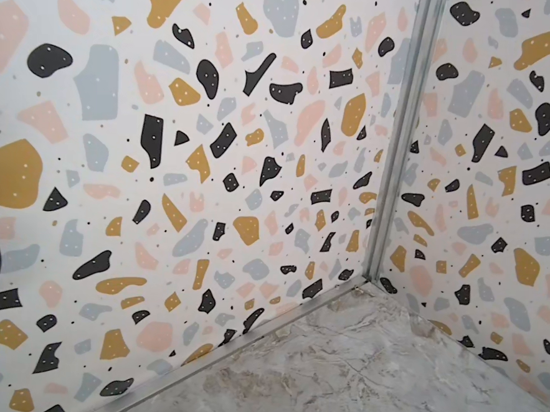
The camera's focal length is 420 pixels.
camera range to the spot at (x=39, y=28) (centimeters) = 42
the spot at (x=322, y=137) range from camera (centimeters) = 71
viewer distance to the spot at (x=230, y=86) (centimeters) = 57
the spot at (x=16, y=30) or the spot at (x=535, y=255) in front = spot at (x=16, y=30)
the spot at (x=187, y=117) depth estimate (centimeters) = 54
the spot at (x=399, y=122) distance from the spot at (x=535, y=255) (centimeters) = 33
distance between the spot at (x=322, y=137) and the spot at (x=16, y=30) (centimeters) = 44
